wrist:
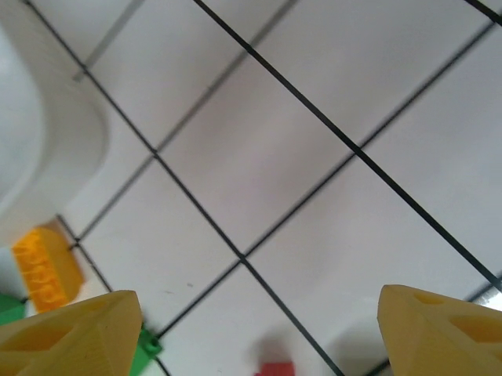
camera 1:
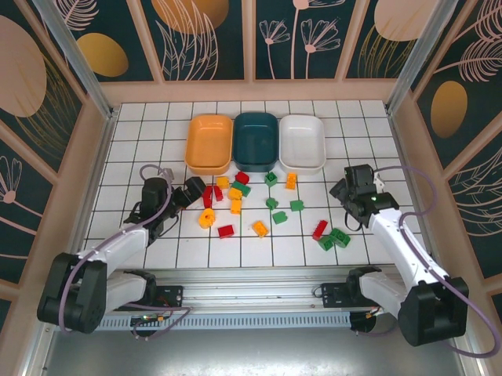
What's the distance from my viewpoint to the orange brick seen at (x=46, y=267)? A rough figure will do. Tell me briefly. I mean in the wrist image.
I'd say 229 mm.
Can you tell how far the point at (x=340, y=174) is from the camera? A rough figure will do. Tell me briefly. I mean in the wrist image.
Close to 188 mm.
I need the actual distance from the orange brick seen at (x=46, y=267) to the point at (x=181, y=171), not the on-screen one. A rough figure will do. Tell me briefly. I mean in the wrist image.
approx 126 mm
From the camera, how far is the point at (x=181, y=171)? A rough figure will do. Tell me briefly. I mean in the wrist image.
Approximately 221 mm.
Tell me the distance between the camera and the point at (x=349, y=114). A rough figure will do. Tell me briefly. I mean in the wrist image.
Looks like 188 mm.
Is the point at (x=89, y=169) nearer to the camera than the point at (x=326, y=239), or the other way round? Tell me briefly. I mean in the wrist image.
I'd say the point at (x=326, y=239).
